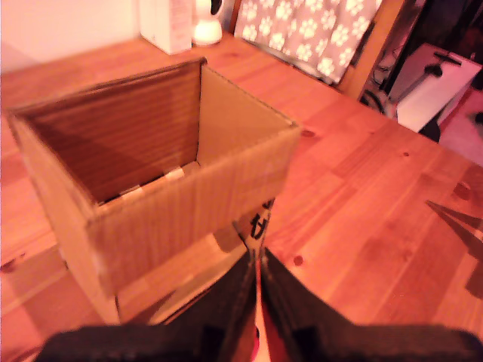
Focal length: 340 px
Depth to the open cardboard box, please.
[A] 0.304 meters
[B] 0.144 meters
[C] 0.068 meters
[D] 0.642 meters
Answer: A
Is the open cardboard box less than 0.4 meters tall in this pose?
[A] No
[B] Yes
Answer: B
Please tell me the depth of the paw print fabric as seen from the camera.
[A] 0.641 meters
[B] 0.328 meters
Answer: A
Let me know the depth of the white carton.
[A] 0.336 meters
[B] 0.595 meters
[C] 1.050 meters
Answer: B
